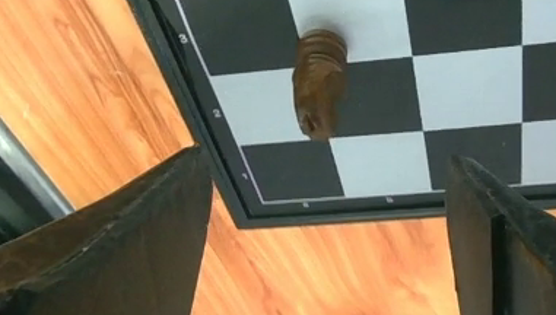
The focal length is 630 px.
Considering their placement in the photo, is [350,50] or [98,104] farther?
[98,104]

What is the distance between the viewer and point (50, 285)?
79 millimetres

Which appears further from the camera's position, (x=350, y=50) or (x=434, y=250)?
(x=434, y=250)

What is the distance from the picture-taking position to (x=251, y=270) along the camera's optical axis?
350 millimetres

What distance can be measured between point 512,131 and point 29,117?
201 mm

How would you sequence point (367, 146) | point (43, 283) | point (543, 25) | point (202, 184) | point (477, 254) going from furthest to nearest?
point (367, 146), point (543, 25), point (202, 184), point (477, 254), point (43, 283)

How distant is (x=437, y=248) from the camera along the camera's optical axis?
1.034 feet

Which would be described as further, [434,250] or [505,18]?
[434,250]

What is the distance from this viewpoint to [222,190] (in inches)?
10.47

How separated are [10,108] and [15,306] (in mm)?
229

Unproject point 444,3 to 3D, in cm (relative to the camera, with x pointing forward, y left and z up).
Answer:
(18.5, -5.1, 4.7)

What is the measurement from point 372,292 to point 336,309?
0.096 feet

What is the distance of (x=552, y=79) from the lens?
7.87 inches

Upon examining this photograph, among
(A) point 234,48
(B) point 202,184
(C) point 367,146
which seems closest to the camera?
(B) point 202,184

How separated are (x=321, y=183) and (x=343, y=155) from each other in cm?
1.9

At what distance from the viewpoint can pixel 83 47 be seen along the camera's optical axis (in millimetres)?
248

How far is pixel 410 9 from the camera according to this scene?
0.188m

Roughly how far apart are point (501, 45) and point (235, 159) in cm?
11.3

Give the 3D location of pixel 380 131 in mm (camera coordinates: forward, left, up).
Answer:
(230, -38, 10)

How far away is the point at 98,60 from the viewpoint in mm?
252

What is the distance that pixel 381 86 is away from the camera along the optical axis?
0.702 ft

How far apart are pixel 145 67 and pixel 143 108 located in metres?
0.023

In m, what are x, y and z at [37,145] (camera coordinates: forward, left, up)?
(0.296, 0.107, 0.007)
